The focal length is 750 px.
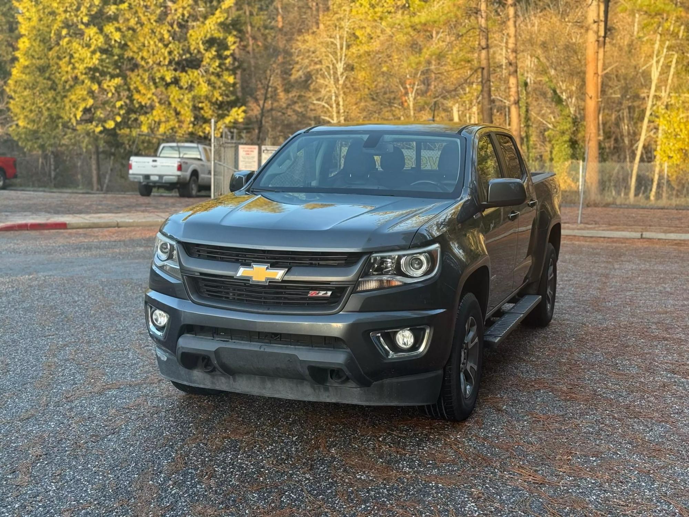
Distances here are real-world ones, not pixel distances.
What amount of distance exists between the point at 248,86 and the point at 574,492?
43520mm

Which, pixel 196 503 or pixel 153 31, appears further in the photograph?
pixel 153 31

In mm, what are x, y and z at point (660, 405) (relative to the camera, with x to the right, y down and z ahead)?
(2142, 997, 5086)

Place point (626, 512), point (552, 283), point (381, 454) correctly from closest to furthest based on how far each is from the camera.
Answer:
point (626, 512), point (381, 454), point (552, 283)

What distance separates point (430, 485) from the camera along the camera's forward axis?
12.4 ft

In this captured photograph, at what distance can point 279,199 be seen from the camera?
16.5 ft

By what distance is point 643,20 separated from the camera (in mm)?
33875

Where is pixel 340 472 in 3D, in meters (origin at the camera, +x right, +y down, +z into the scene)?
(-0.02, 1.12, 3.94)

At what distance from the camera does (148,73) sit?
1314 inches

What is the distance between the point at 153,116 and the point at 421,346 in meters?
31.4

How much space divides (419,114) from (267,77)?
9020 mm

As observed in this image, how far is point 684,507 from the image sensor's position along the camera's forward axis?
11.8 ft

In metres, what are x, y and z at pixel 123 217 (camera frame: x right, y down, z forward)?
(-5.26, -0.97, 17.81)

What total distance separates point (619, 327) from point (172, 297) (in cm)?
486

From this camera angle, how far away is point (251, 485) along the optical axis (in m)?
3.77

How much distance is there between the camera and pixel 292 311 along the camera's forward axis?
159 inches

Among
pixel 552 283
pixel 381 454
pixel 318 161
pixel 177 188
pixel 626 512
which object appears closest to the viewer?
pixel 626 512

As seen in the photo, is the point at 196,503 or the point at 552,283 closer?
the point at 196,503

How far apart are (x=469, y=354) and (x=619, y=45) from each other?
34168 millimetres

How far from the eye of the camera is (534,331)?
7.31 metres

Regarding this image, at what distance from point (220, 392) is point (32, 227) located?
12228 millimetres

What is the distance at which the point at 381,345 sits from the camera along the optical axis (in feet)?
13.3

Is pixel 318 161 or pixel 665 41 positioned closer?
pixel 318 161
